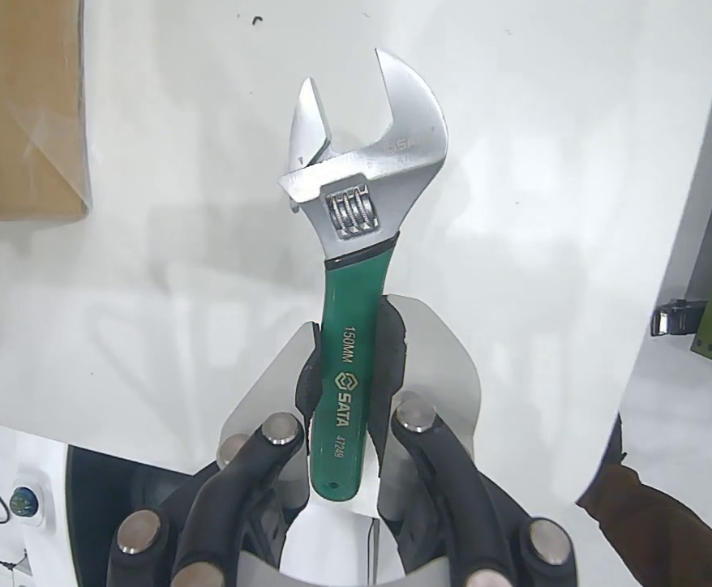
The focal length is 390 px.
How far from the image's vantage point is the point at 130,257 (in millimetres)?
173

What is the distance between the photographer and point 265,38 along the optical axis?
0.152 metres

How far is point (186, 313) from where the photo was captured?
6.80 inches

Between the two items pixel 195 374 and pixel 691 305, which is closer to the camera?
pixel 195 374

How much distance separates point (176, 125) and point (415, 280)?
11.5 cm

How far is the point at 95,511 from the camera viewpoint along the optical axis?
1.881 feet

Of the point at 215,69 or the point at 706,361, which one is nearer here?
the point at 215,69

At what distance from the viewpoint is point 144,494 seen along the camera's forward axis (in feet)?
2.083

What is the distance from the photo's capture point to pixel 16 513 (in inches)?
20.62

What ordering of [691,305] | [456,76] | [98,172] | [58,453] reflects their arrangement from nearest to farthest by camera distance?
[456,76]
[98,172]
[58,453]
[691,305]

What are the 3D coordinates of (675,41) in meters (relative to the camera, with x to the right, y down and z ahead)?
(0.109, -0.086, 0.133)

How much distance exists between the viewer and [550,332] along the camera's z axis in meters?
0.152

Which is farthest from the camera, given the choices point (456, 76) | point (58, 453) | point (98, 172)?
point (58, 453)

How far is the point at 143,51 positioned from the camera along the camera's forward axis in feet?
0.520

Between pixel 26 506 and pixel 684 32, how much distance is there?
32.68 inches

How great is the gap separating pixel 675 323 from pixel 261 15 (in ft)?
2.565

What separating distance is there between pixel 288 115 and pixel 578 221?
11.6cm

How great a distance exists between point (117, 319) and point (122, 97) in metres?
0.095

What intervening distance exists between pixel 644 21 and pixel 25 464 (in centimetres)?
79.7

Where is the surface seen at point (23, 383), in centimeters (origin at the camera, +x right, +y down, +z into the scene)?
(-17.5, 4.7, 19.1)

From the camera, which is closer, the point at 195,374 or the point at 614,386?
the point at 614,386

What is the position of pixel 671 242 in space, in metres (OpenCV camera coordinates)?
(0.115, -0.019, 0.141)

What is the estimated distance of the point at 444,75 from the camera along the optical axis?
145 mm
